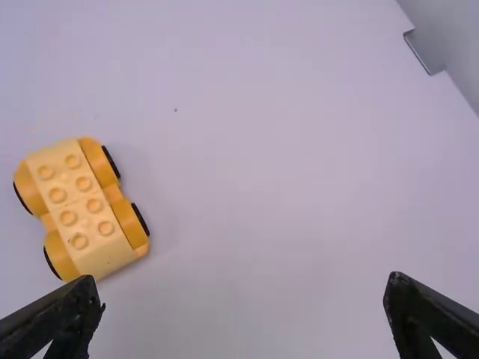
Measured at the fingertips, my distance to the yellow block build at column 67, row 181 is 5.5 in.
